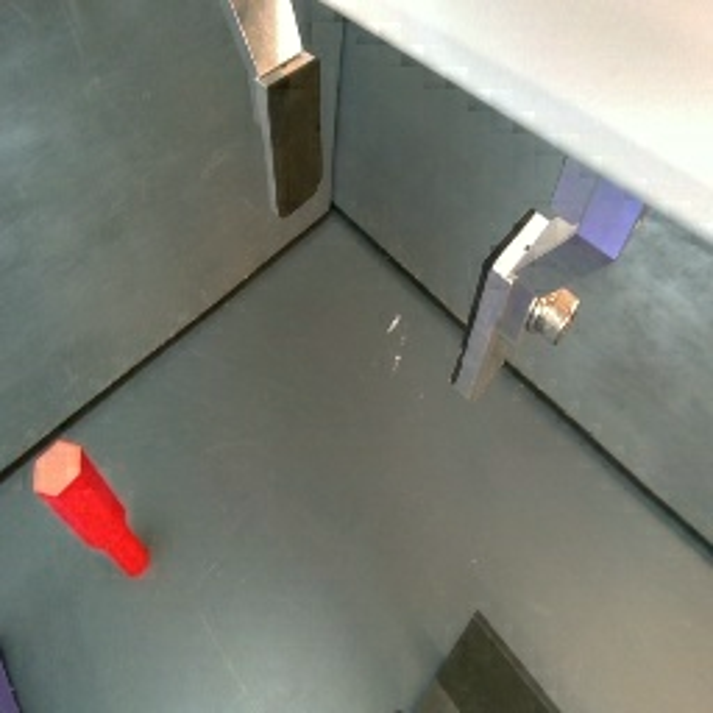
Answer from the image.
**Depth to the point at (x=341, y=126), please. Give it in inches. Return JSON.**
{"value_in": 16.8}

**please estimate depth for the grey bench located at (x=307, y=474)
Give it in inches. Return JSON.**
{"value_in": 12.2}

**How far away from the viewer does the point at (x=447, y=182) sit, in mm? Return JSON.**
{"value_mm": 373}

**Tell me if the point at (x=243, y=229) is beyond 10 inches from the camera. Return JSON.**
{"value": true}

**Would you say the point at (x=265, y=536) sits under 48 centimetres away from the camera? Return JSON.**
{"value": true}

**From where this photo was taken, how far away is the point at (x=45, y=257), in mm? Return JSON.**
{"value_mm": 309}

